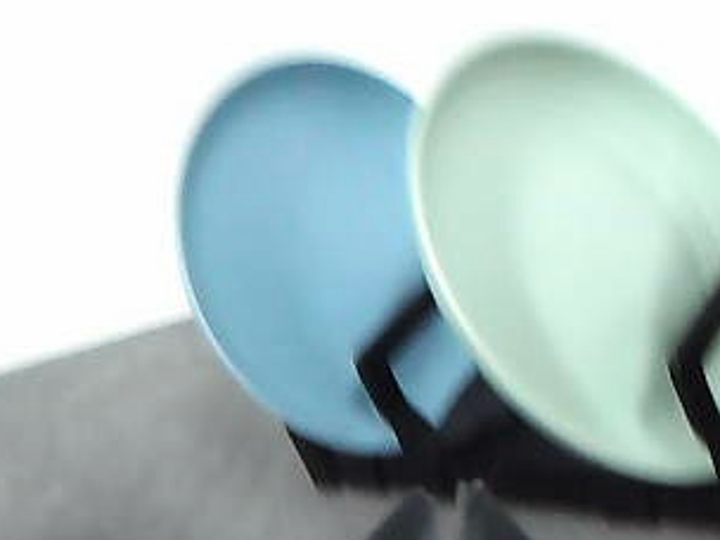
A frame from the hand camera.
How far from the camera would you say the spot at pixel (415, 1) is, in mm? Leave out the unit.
727
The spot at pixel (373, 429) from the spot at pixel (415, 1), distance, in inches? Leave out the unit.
13.3
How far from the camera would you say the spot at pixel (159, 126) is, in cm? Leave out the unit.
81.8
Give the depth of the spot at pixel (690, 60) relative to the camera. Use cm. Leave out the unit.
70.5
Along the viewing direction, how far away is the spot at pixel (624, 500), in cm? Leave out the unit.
43.4
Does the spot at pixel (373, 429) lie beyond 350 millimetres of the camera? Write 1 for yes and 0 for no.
1
